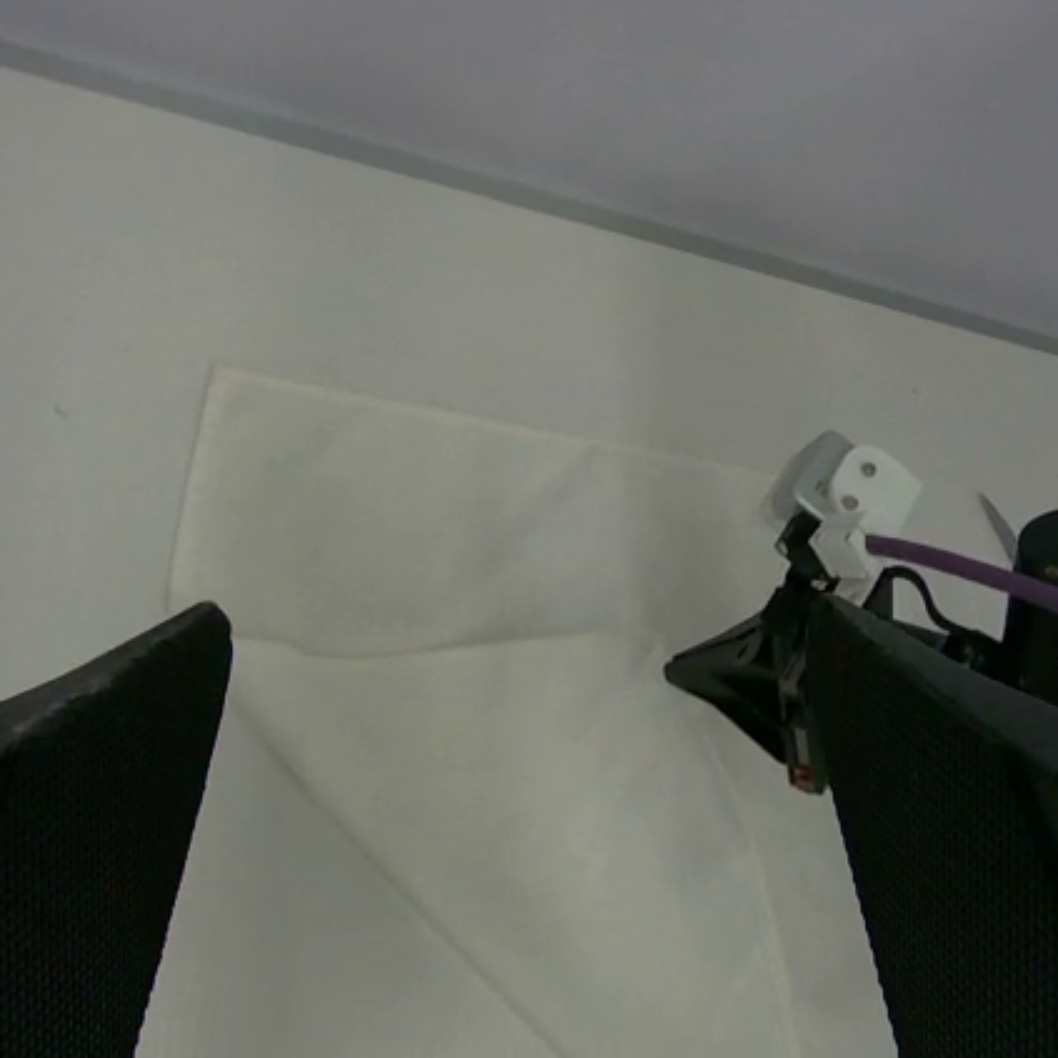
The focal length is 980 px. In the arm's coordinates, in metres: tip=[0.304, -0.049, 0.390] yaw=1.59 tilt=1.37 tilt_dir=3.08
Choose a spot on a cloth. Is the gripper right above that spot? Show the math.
Cloth: at (596, 891)
Spot straight below the gripper: (221, 868)
Offset right in the image ≈ 0.199 m
Offset up in the image ≈ -0.004 m
Image right, in the arm's axes = (cos(yaw), sin(yaw)) = (cos(1.59), sin(1.59)) = (-0.019, 1.000)
Image up, in the arm's axes = (-sin(yaw), cos(yaw)) = (-1.000, -0.019)
Move = offset right · image right + offset up · image up = 0.199 · (-0.019, 1.000) + (-0.004) · (-1.000, -0.019) = (0.000, 0.199) m
Target = tip + move = (0.304, -0.049) + (0.000, 0.199) = (0.304, 0.150) m
Distance to move = √(0.000² + 0.199²) = 0.199 m
Lined up (within 0.02 m)? 0.199 ≥ 0.02, so no
